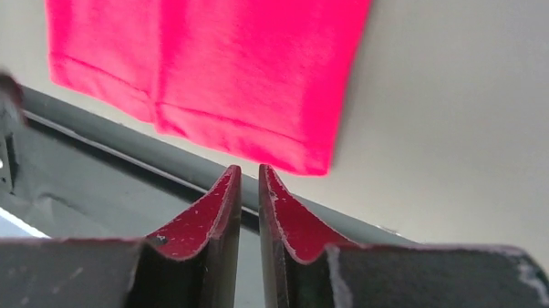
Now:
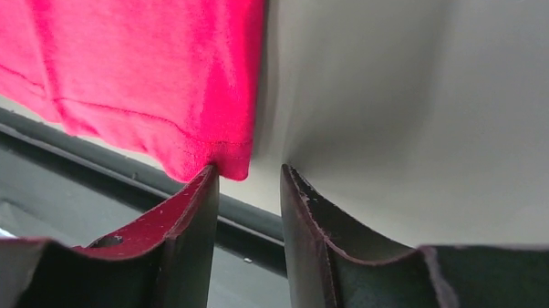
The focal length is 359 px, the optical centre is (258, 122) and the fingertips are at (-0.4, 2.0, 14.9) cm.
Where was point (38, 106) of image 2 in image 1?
[133, 108]
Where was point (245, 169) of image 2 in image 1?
[325, 167]
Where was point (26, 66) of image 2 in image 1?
[134, 75]
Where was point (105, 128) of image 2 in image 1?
[195, 130]
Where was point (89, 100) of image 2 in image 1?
[189, 106]
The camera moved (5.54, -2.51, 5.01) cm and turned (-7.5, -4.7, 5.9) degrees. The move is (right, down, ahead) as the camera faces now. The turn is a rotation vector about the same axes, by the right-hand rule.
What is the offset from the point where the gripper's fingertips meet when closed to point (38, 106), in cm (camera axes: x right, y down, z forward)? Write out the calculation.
Same point in image 1: (133, 108)
Lens distortion: small
With the camera's turn undone = (133, 108) rotated by (7.5, 4.7, -5.9) degrees = (161, 73)
Disparity in x = 161 - 38 = 123 px
Pixels from centre = 161 - 258 = -97 px
Depth = (focal length × move right - pixels from centre × move ahead) / disparity = (359 × 5.54 - (-97) × 5.01) / 123 = (1988.86 - (-485.97)) / 123 = 2474.83 / 123 = 20.1 cm
Right of the camera = (x - centre x) × depth / focal length = (38 - 258) × 20.1 / 359 = -12.3 cm
Down from the camera = (y - centre y) × depth / focal length = (106 - 122) × 20.1 / 359 = -0.9 cm
Offset = (right, down, depth) - fingertips = (-12.3, -0.9, 20.1) - (-0.4, 2.0, 14.9) = (-11.9, -2.9, 5.2) cm
Between the fingers? no
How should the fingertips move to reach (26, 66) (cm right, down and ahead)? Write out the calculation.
Same point in image 1: (134, 75)
Lens distortion: small
With the camera's turn undone = (134, 75) rotated by (7.5, 4.7, -5.9) degrees = (157, 40)
Disparity in x = 157 - 26 = 131 px
Pixels from centre = 157 - 258 = -101 px
Depth = (focal length × move right - pixels from centre × move ahead) / disparity = (359 × 5.54 - (-101) × 5.01) / 131 = (1988.86 - (-506.01)) / 131 = 2494.87 / 131 = 19.0 cm
Right of the camera ≈ -12.4 cm
Down from the camera ≈ -3.0 cm
Offset = (right, down, depth) - fingertips = (-12.4, -3.0, 19.0) - (-0.4, 2.0, 14.9) = (-12.0, -5.0, 4.1) cm
Between the fingers? no
